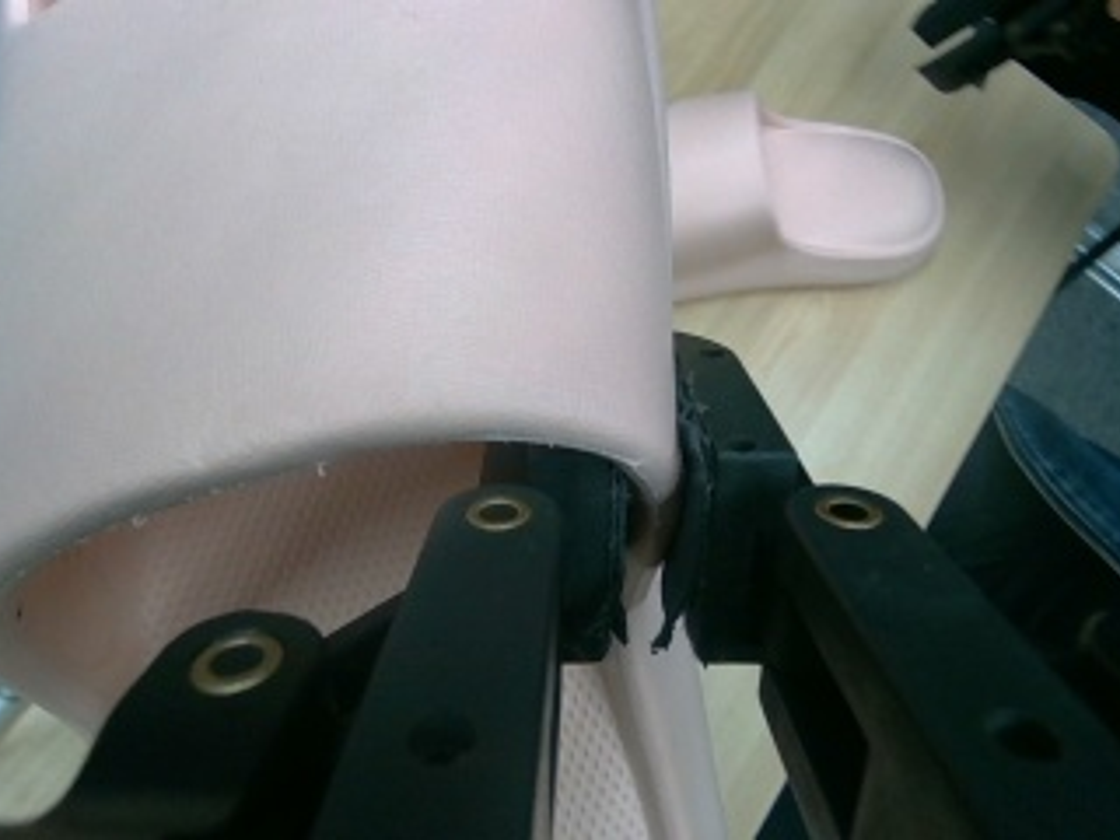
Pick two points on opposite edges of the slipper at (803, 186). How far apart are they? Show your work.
True size ≈ 9.1 cm
Endpoints: (798, 122), (813, 286)
Apparent size = sqrt((813 - 798)^2 + (286 - 122)^2) = 165 px
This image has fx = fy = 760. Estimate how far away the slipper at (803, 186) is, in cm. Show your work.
Depth = focal length * true size / apparent size = 760 * 9.1 / 165 = 41.9 cm
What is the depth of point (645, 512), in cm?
9.7
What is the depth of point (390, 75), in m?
0.093
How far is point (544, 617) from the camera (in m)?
0.065
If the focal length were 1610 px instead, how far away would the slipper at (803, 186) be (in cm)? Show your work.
Depth = focal length * true size / apparent size = 1610 * 9.1 / 165 = 88.8 cm
